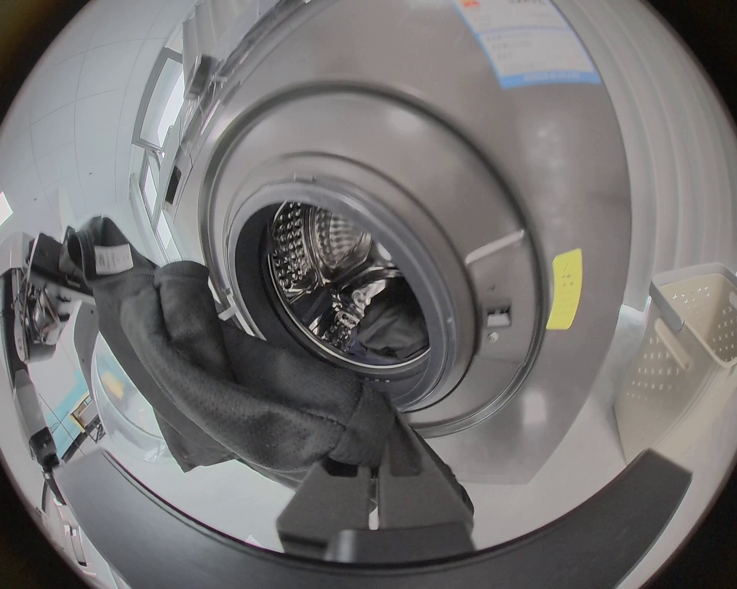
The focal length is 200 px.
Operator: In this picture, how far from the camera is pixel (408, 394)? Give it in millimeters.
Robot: 221
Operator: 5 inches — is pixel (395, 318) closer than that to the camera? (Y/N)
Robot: N
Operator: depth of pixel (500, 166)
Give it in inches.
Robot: 3.3
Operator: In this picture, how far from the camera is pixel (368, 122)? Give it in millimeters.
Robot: 103
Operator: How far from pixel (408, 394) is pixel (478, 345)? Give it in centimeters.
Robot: 11.4
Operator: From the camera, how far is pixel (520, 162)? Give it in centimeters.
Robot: 7.7
